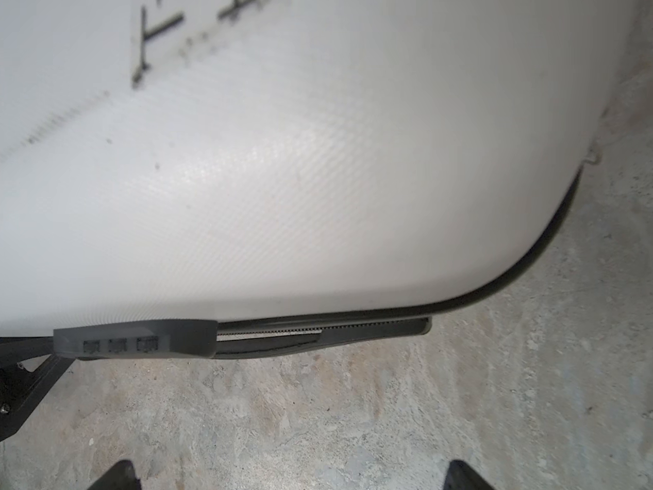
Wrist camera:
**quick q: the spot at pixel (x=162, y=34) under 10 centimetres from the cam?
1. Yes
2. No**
1

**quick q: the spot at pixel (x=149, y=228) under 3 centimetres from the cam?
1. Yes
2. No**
2

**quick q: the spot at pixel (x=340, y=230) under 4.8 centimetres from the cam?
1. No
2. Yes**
1

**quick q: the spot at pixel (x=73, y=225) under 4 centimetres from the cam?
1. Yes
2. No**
2

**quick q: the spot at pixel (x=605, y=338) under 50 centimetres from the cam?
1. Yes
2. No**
1

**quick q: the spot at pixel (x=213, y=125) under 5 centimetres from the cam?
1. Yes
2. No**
2

